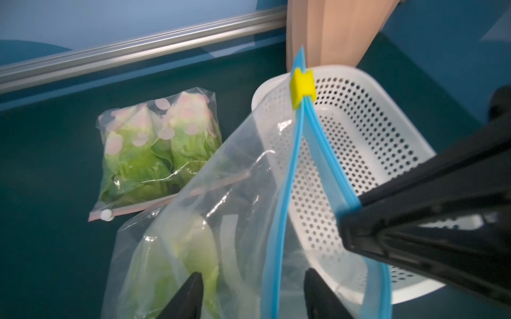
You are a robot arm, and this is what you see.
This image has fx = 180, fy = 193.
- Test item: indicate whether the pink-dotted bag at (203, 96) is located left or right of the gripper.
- Left
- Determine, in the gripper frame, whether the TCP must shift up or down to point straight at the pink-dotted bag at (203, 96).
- Up
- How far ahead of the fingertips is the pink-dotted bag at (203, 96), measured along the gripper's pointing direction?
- 29.4 centimetres
